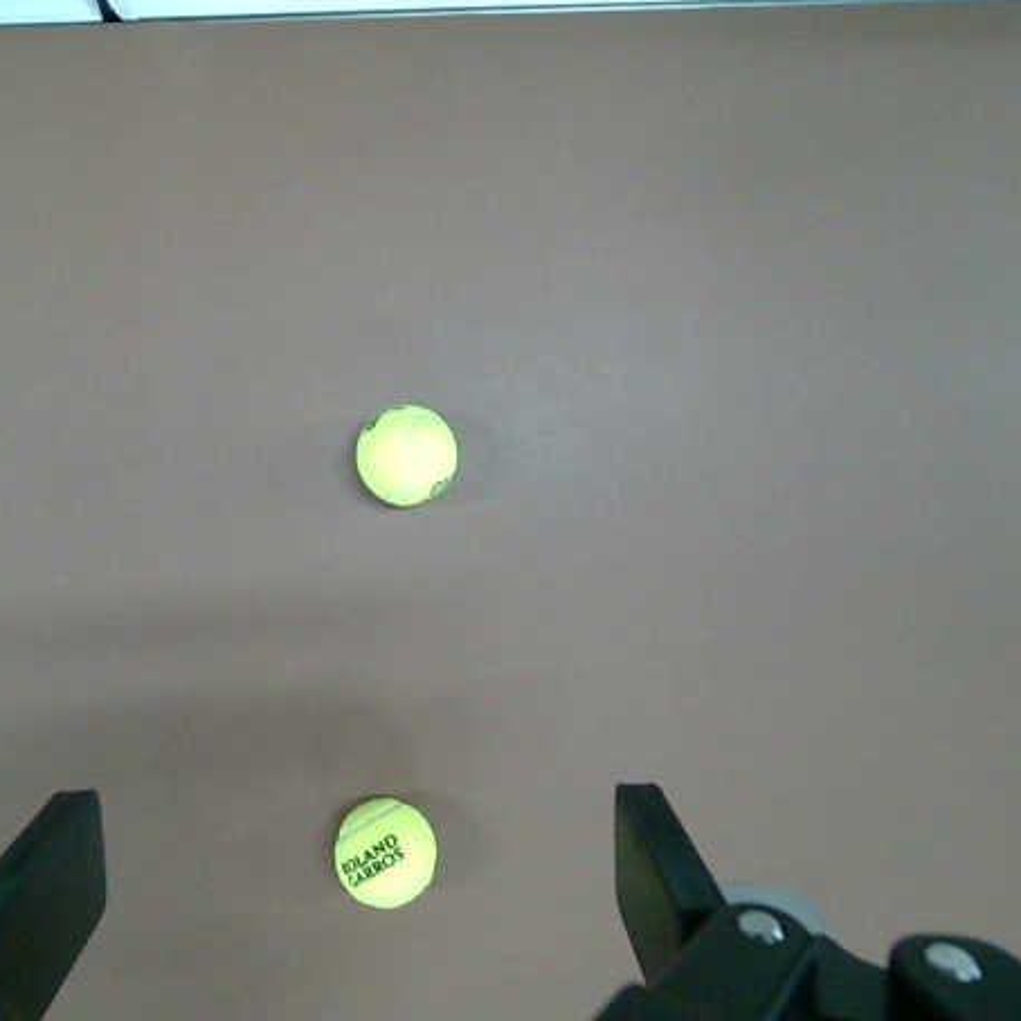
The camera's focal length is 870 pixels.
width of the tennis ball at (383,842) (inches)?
About 2.5 in.
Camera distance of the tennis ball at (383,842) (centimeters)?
The camera is 55.5 cm from the tennis ball at (383,842).
